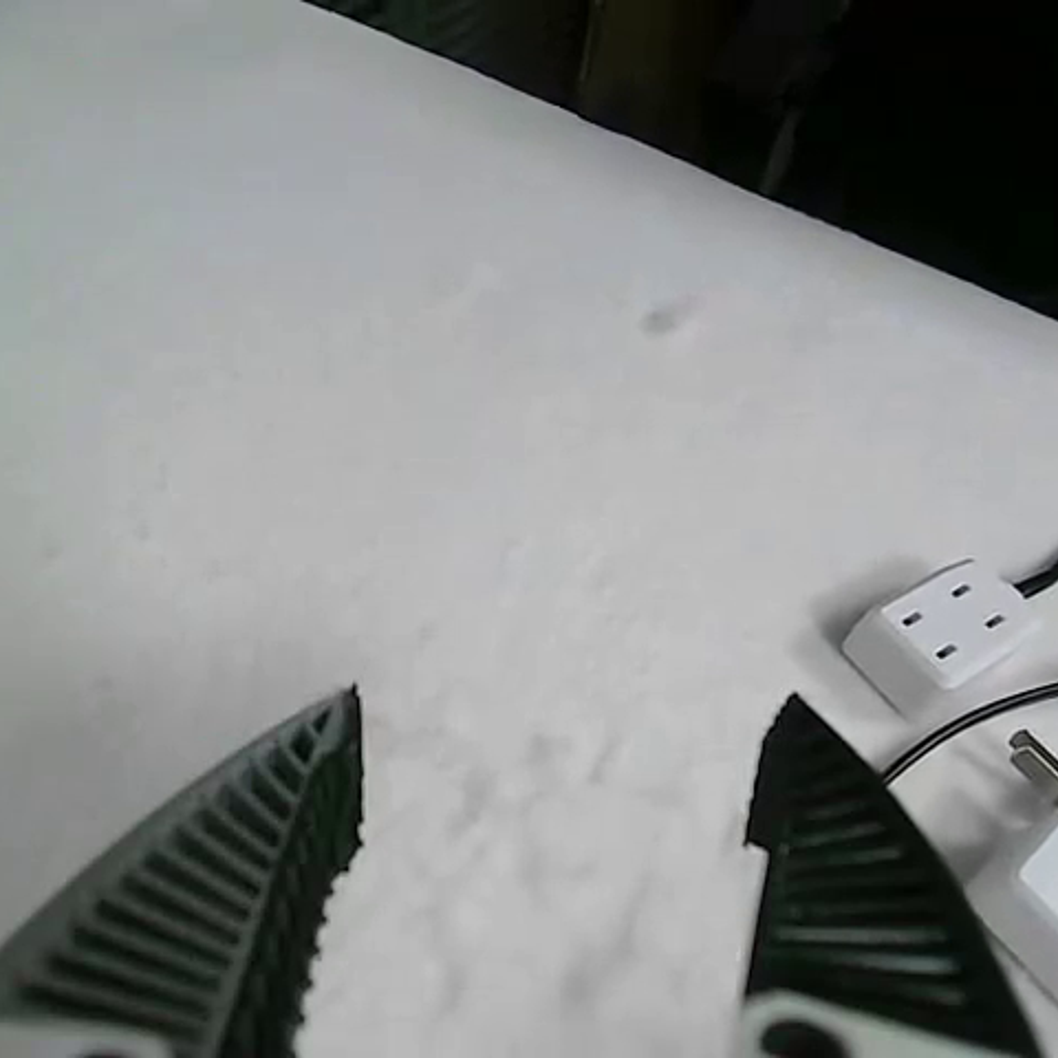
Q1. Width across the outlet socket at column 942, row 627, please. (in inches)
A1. 1.1 inches.

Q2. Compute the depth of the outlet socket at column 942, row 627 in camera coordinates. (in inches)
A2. 10.6 inches.

